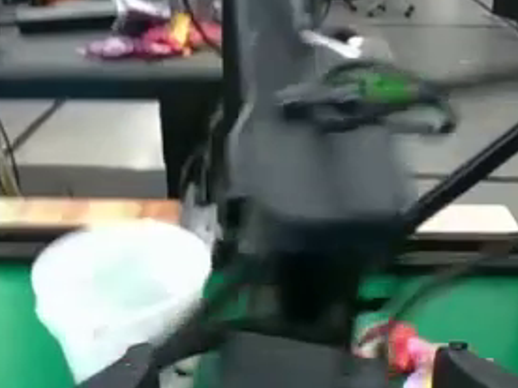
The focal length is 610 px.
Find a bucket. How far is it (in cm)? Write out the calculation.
Position in the image: (119, 276)
Edge pixels: (44, 324), (201, 241)
Apparent span = √((201 − 44)² + (324 − 241)²) = 178 px
Real span ≈ 14.9 cm
Depth = focal length × real span / apparent span = 610 × 14.9 / 178 = 51.1 cm
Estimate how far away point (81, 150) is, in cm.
325.3
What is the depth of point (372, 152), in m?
0.238
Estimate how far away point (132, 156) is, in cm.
317.3
